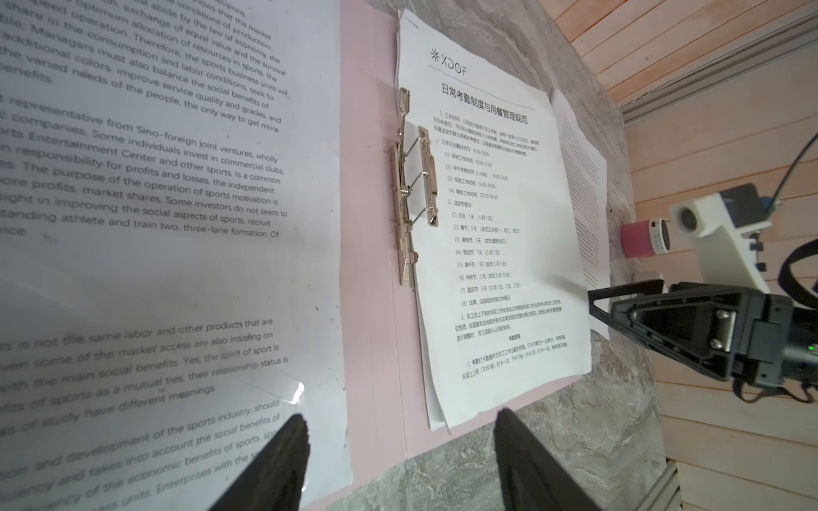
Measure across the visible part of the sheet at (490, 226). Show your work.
Physical size ~ 31.5 cm
Edges: (462, 48), (518, 394)
Apparent size = sqrt((518 - 462)**2 + (394 - 48)**2) = 351 px
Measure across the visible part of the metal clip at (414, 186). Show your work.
Physical size ~ 3.1 cm
Edges: (393, 188), (436, 185)
Apparent size = sqrt((436 - 393)**2 + (188 - 185)**2) = 43 px
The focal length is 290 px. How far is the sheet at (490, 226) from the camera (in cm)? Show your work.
Depth = focal length * physical size / apparent size = 290 * 31.5 / 351 = 26.0 cm
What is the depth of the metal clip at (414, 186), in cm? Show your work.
Depth = focal length * physical size / apparent size = 290 * 3.1 / 43 = 20.9 cm
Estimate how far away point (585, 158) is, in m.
0.473
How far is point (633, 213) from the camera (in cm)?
62.2
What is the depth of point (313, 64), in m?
0.179
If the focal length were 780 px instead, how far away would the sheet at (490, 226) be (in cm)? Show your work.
Depth = focal length * physical size / apparent size = 780 * 31.5 / 351 = 70.0 cm
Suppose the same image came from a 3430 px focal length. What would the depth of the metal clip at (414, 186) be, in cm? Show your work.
Depth = focal length * physical size / apparent size = 3430 * 3.1 / 43 = 247.3 cm
